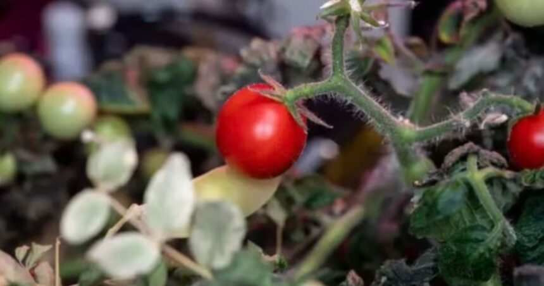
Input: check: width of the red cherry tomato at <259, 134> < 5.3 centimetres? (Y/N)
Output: Y.
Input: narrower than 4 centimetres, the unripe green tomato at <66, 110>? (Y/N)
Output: Y.
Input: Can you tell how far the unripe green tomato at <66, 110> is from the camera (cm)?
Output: The camera sees the unripe green tomato at <66, 110> at a depth of 49.1 centimetres.
